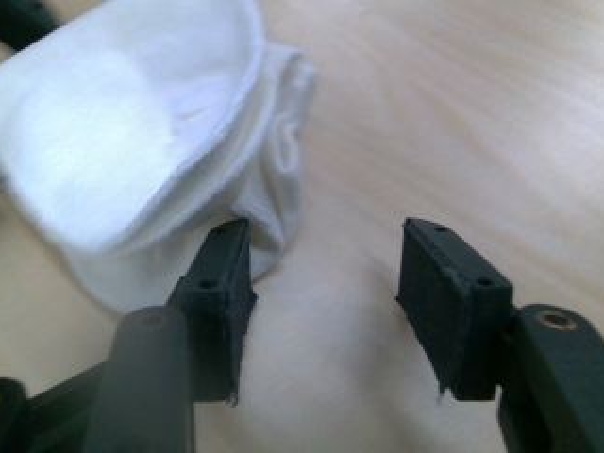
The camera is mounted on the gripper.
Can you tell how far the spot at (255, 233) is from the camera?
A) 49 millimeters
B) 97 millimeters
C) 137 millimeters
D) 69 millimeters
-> B
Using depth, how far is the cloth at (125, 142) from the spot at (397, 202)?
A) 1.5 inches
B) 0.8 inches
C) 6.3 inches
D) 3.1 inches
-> D
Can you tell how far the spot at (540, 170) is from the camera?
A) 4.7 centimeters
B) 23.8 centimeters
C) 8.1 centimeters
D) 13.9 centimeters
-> D
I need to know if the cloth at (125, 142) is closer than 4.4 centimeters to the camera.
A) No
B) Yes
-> A
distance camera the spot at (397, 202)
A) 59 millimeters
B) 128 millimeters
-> B
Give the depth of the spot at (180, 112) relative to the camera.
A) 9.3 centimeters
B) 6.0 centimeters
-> A
